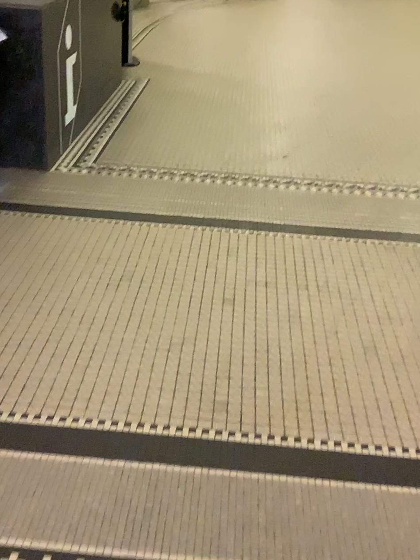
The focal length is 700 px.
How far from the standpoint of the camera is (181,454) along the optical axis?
2099 mm

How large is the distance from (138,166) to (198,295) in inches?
62.9

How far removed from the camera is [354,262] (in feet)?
10.7

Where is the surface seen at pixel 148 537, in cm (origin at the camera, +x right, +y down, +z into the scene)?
(-16, 65, 183)

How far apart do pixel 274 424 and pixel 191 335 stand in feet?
1.82

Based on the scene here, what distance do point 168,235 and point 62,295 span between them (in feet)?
2.38

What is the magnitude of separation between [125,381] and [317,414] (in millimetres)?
640

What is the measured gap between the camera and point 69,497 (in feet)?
6.33

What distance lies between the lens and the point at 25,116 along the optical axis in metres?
3.98

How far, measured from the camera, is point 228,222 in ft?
11.7

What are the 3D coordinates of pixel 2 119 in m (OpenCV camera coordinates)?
(-1.19, -0.92, 3.95)

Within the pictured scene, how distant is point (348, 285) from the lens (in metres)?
3.08

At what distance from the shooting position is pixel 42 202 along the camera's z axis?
3668 millimetres

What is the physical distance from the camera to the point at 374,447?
2160 millimetres

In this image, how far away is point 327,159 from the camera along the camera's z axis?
4526 millimetres

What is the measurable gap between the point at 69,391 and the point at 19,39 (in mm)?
2338

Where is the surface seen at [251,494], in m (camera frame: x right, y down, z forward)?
(0.11, 0.58, 1.99)
